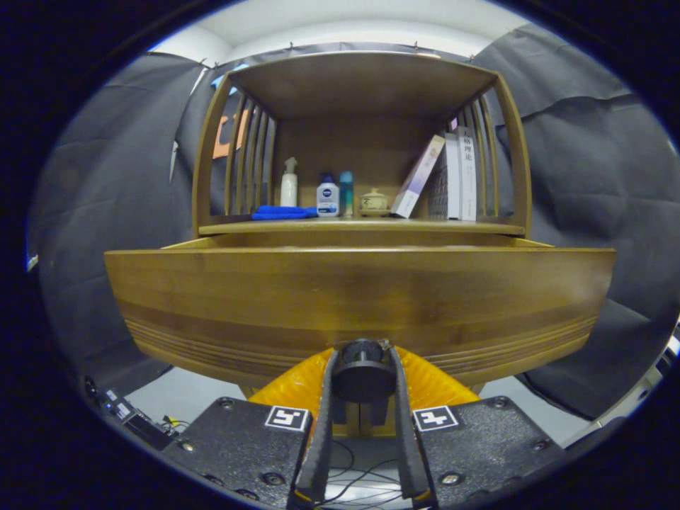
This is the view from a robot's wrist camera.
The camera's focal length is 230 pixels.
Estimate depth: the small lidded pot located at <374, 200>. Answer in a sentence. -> The range from the camera to the small lidded pot located at <374, 200> is 57.8 cm.
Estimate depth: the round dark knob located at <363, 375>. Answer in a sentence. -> The range from the camera to the round dark knob located at <363, 375> is 10.6 cm.
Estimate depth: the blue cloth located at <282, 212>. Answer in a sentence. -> The range from the camera to the blue cloth located at <282, 212> is 54.2 cm.
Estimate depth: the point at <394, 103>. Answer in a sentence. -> The range from the camera to the point at <394, 103> is 47.1 cm.
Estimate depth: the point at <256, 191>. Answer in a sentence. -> The range from the camera to the point at <256, 191> is 56.2 cm.
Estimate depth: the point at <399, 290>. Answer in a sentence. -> The range from the camera to the point at <399, 290> is 14.1 cm.
